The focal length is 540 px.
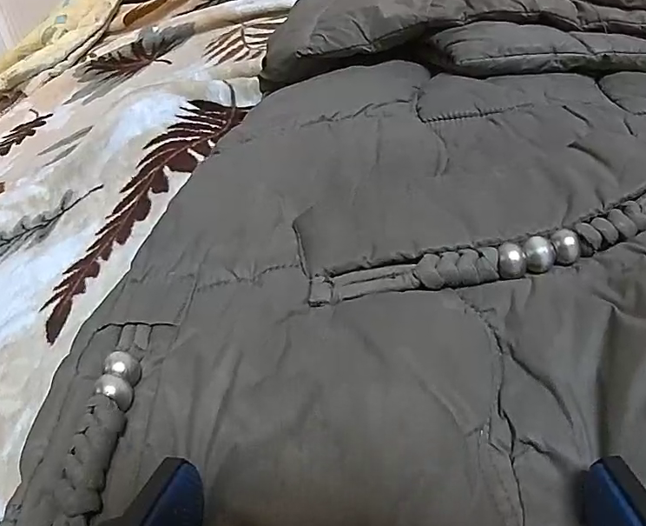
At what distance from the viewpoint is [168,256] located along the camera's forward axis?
185 millimetres

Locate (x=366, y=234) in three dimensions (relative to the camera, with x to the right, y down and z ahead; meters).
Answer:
(0.014, -0.009, 0.171)

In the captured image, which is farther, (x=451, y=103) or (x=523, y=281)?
(x=451, y=103)

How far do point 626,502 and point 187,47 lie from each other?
60.7 cm

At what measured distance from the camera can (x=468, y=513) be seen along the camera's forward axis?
0.296 feet

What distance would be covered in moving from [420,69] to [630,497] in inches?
9.91

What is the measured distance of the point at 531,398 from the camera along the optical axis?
108 millimetres

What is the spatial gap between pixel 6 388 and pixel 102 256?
0.273 ft

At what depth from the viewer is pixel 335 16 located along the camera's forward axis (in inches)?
12.03

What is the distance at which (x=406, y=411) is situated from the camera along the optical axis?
11.3 cm

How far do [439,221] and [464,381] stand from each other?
0.218 feet

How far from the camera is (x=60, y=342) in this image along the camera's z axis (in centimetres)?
20.5

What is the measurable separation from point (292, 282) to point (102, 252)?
0.457 feet

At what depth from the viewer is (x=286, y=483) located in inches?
4.05

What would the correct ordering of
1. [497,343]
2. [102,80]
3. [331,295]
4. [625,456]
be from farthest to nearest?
[102,80], [331,295], [497,343], [625,456]

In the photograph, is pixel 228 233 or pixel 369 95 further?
pixel 369 95

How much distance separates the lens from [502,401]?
0.11 meters

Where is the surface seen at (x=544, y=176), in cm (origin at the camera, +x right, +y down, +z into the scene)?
(7.8, -3.2, 17.7)

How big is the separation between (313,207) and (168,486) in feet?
0.39

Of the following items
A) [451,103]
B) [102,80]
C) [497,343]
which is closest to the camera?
[497,343]

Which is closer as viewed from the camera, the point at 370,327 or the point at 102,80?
the point at 370,327

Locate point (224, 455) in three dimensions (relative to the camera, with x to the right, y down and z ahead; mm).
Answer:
(-23, 42, 112)

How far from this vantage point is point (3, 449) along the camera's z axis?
164 millimetres
